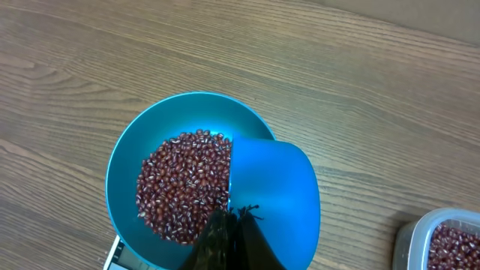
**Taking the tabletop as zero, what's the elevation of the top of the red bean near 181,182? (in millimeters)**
approximately 71 mm

